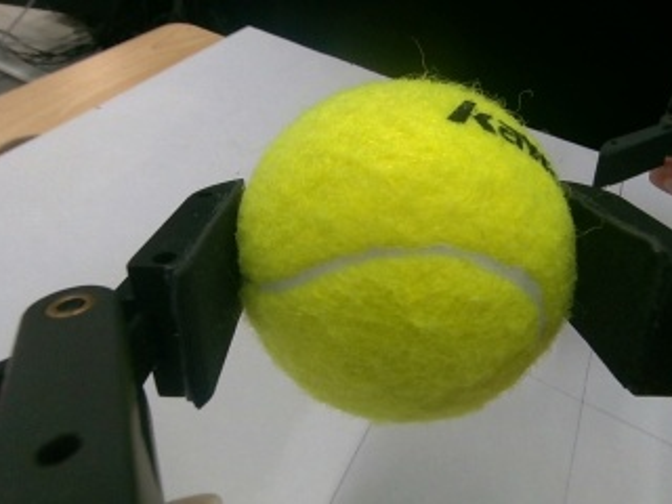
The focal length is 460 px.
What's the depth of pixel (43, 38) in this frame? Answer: about 178.6 centimetres
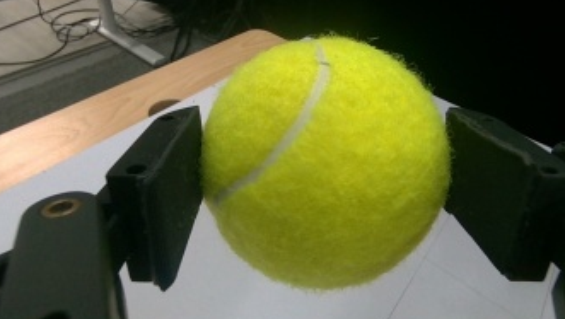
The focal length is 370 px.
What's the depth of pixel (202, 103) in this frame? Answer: about 42.4 centimetres
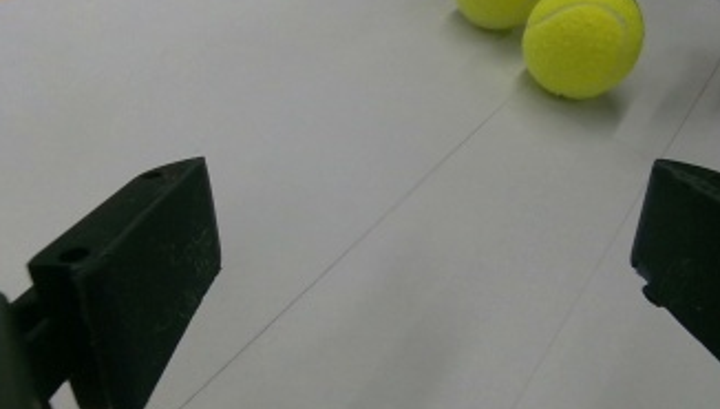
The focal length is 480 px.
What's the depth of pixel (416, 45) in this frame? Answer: about 32.5 centimetres
